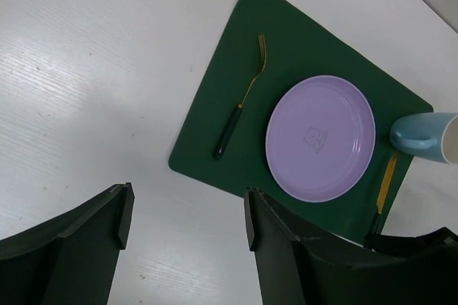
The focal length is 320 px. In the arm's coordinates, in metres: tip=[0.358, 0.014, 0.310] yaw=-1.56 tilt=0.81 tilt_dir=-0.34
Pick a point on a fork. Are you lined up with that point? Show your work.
Fork: at (230, 126)
Where the gripper would land if lowered vertically: (121, 142)
Error right in the image ≈ 0.156 m
Error up in the image ≈ 0.021 m
Image right, in the arm's axes = (cos(yaw), sin(yaw)) = (cos(-1.56), sin(-1.56)) = (0.011, -1.000)
Image up, in the arm's axes = (-sin(yaw), cos(yaw)) = (1.000, 0.011)
Move = error right * image right + error up * image up = 0.156 * (0.011, -1.000) + 0.021 * (1.000, 0.011) = (0.023, -0.156) m
Goal = tip + move = (0.358, 0.014) + (0.023, -0.156) = (0.381, -0.142) m
Distance to move = sqrt(0.023^2 + (-0.156)^2) = 0.158 m
Lined up (within 0.02 m)? 0.158 >= 0.02, so no
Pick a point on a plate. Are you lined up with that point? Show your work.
Plate: at (321, 135)
Where the gripper would land if lowered vertically: (121, 142)
Error right in the image ≈ 0.315 m
Error up in the image ≈ 0.007 m
Image right, in the arm's axes = (cos(yaw), sin(yaw)) = (cos(-1.56), sin(-1.56)) = (0.011, -1.000)
Image up, in the arm's axes = (-sin(yaw), cos(yaw)) = (1.000, 0.011)
Move = error right * image right + error up * image up = 0.315 * (0.011, -1.000) + 0.007 * (1.000, 0.011) = (0.010, -0.315) m
Goal = tip + move = (0.358, 0.014) + (0.010, -0.315) = (0.368, -0.301) m
Distance to move = sqrt(0.010^2 + (-0.315)^2) = 0.315 m
Lined up (within 0.02 m)? 0.315 >= 0.02, so no
